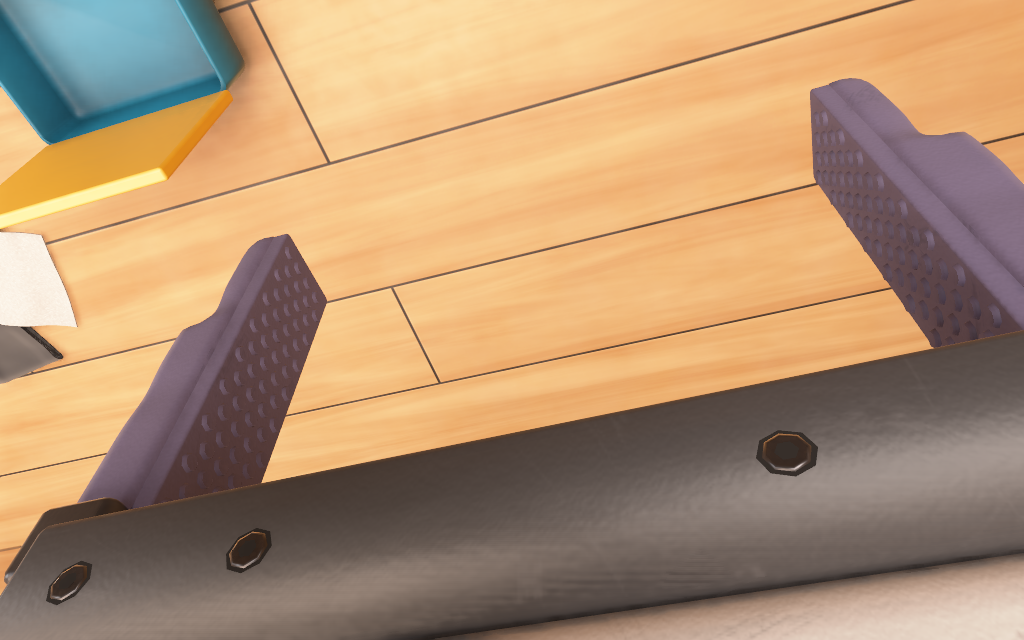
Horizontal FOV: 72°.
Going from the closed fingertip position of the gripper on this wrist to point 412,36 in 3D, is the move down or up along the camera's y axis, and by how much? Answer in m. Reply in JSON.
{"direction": "up", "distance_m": 0.165}

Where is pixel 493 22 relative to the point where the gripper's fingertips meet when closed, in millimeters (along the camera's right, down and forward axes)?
(-19, -172, 311)

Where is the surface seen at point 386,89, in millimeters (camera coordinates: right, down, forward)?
(-88, -162, 491)

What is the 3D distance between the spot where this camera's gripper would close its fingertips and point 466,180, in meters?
0.396

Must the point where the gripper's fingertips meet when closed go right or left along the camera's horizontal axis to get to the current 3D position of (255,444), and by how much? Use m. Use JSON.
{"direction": "left", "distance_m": 0.052}

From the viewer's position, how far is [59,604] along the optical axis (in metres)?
0.070

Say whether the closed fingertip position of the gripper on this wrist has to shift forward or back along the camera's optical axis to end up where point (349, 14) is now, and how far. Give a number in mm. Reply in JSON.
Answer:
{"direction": "forward", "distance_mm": 309}

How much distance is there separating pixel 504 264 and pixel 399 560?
0.527 meters

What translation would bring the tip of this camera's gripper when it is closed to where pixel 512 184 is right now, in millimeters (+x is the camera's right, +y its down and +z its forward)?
(-6, -79, 387)

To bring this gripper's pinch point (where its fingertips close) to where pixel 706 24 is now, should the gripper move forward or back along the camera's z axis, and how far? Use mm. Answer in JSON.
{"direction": "forward", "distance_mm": 311}

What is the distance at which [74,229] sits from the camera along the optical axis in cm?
56.7

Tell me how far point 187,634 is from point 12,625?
0.022 metres

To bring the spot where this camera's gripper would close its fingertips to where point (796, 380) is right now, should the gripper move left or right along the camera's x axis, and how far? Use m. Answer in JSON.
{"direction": "right", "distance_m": 0.019}

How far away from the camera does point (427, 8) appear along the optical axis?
0.457m

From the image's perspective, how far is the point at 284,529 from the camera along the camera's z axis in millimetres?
68

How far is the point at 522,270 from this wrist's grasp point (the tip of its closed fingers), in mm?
438

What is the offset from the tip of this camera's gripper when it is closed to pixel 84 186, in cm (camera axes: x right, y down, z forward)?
(-23.6, -4.7, 22.4)

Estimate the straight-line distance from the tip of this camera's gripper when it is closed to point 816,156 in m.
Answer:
0.055

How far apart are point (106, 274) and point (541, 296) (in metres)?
0.371

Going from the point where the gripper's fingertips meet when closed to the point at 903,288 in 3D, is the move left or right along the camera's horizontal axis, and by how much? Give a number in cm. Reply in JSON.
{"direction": "right", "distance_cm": 5.5}
